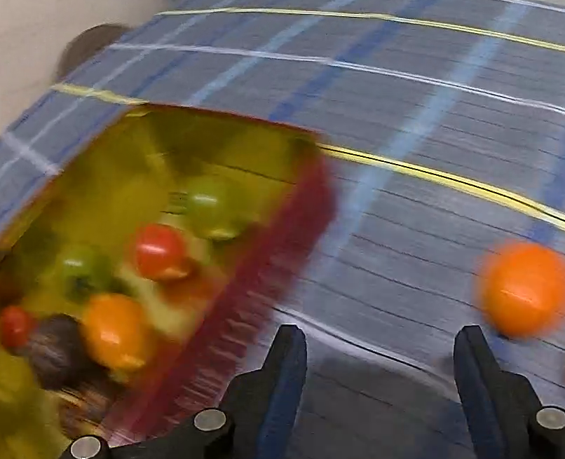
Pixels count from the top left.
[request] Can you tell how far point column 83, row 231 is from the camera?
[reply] ~11.5 inches
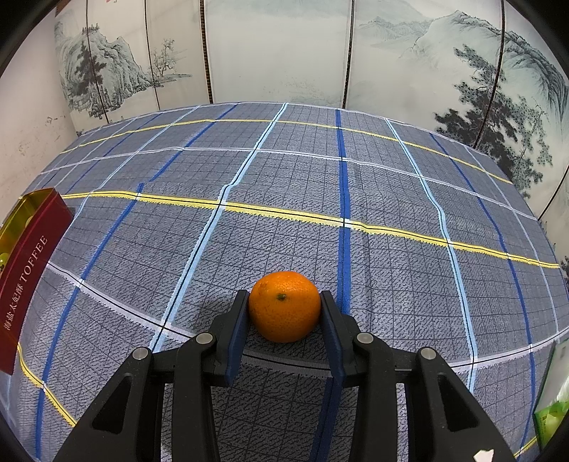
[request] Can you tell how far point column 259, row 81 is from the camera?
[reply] ~24.2 inches
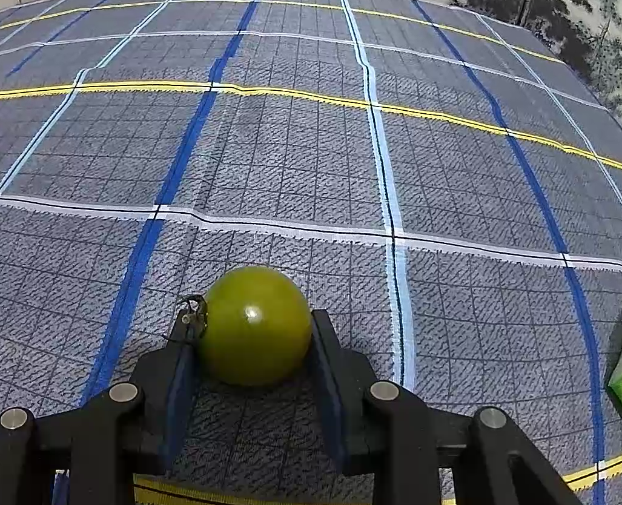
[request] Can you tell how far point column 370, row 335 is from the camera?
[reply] ~5.2 inches
